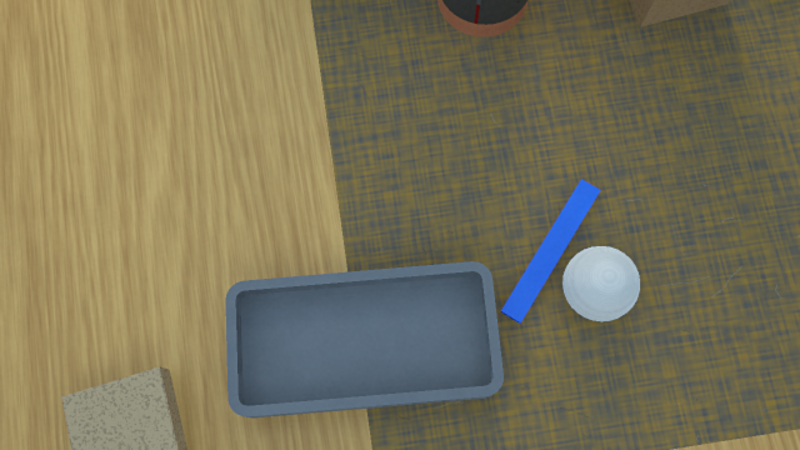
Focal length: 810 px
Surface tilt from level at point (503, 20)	89°
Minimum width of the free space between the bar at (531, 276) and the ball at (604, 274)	0.010 metres
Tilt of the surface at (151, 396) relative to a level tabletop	0°
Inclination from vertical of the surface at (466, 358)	90°
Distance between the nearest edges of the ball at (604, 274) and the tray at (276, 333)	0.037 metres
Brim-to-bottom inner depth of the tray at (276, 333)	0.012 metres
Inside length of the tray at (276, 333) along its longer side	0.132 metres
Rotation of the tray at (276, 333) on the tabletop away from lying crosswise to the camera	5°
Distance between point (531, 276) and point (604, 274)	0.048 metres
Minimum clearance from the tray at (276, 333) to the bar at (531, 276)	0.004 metres
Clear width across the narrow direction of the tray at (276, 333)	0.061 metres
